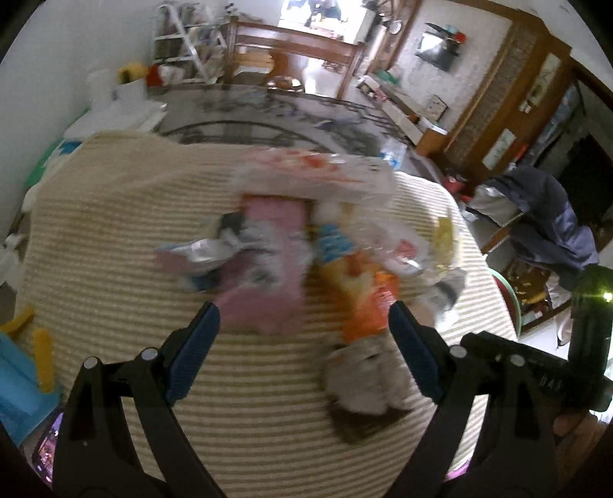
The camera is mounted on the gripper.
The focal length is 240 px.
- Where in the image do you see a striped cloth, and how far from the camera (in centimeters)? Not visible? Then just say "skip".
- (268, 414), 16.4 cm
